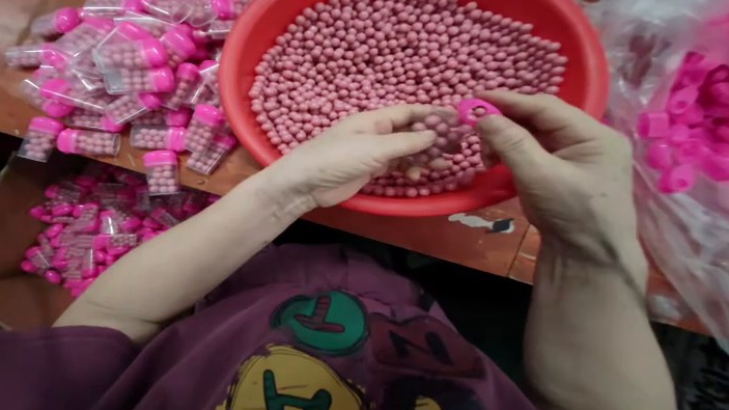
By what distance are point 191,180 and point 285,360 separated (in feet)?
0.912

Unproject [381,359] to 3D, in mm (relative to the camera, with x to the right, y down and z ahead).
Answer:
(9, 144, 252)

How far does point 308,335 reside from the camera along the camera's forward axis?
0.241 meters

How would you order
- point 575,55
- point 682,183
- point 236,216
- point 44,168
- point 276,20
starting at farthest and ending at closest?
point 44,168 > point 682,183 > point 575,55 > point 276,20 > point 236,216

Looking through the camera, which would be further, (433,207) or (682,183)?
(682,183)

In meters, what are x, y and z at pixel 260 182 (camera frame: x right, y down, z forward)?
(-0.073, -0.021, 0.219)

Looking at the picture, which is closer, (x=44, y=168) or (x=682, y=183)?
(x=682, y=183)

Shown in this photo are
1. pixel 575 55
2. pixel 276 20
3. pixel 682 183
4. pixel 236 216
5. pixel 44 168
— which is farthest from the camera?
pixel 44 168

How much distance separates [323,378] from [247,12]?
0.382m

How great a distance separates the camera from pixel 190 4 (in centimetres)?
30.6

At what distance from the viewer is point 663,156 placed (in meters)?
0.404

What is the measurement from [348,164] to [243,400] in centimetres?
18.2

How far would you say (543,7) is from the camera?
31.9 centimetres

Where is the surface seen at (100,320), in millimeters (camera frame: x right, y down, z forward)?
(-204, 121, 227)

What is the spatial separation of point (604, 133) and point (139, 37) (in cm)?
41.3

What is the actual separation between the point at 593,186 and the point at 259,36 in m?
0.303

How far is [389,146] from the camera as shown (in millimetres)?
224

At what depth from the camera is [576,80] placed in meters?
0.326

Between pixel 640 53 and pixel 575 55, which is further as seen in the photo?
pixel 640 53

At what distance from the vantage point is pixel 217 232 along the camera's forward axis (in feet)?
0.754

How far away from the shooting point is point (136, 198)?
22.75 inches

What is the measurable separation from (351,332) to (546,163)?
205 millimetres

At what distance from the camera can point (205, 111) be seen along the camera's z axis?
32.1 centimetres
